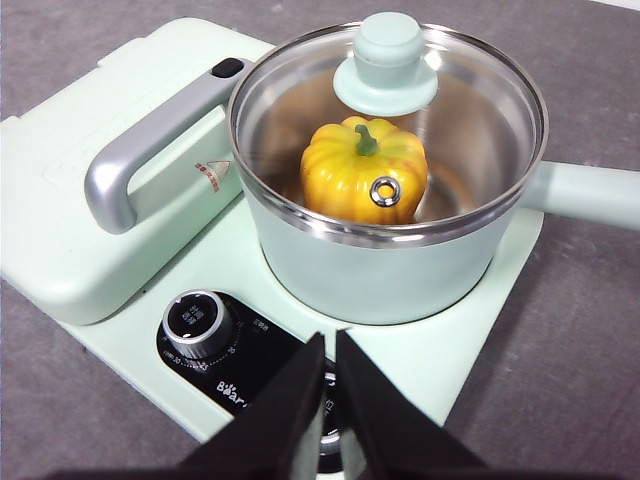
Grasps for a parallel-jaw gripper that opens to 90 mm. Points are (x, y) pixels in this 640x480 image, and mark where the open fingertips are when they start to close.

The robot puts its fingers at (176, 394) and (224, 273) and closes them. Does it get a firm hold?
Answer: No

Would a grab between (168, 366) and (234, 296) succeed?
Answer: Yes

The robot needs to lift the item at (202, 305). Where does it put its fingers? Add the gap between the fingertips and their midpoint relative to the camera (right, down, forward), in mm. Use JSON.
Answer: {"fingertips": [[172, 282], [236, 384]], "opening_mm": 78, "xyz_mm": [-71, 52, 256]}

